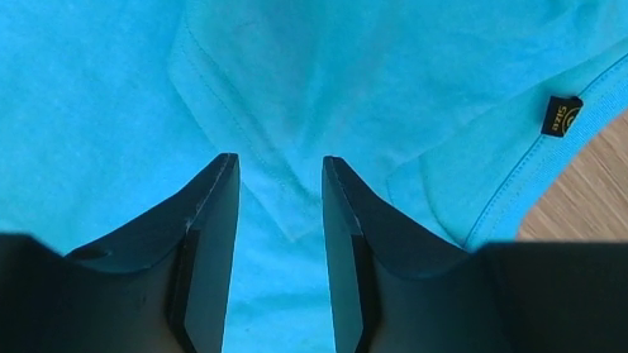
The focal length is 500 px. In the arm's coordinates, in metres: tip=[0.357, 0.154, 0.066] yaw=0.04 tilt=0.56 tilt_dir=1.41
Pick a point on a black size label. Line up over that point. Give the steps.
Black size label: pixel (561, 111)
Spot straight below the gripper: (266, 120)
Gap right in the image ≈ 0.119 m
Gap up in the image ≈ -0.001 m
Image right, in the arm's axes = (cos(yaw), sin(yaw)) = (cos(0.04), sin(0.04)) = (0.999, 0.040)
Image up, in the arm's axes = (-sin(yaw), cos(yaw)) = (-0.040, 0.999)
Move = gap right × image right + gap up × image up = 0.119 × (0.999, 0.040) + (-0.001) × (-0.040, 0.999) = (0.119, 0.004) m
Goal = tip + move = (0.357, 0.154) + (0.119, 0.004) = (0.476, 0.158) m
Distance to move = √(0.119² + 0.004²) = 0.119 m
Lined up before moving (within 0.02 m)? 0.119 ≥ 0.02, so no
